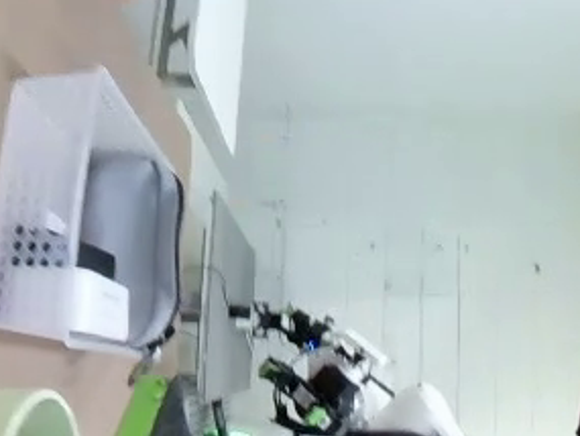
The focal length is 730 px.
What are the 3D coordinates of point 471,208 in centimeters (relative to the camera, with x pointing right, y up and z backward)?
(95.0, 4.5, -377.4)

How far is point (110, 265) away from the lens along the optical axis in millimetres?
666

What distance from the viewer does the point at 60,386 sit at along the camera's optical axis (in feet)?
2.20

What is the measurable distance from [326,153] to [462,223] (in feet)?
2.67

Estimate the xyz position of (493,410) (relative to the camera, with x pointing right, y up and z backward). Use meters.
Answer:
(0.996, -0.963, -3.464)

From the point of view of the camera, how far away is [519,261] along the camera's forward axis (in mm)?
3674

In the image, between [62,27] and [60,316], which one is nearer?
[60,316]

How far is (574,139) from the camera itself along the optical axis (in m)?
3.83

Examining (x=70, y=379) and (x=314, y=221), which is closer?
(x=70, y=379)

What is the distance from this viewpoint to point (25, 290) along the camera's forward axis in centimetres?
51.8

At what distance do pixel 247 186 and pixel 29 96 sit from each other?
3361mm

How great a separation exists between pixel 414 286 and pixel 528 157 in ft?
3.12

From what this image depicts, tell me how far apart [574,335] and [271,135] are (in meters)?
1.93

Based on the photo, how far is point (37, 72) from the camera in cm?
61.1

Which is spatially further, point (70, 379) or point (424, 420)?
point (424, 420)

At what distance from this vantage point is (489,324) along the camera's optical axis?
141.47 inches

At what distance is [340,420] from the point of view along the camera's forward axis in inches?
41.54
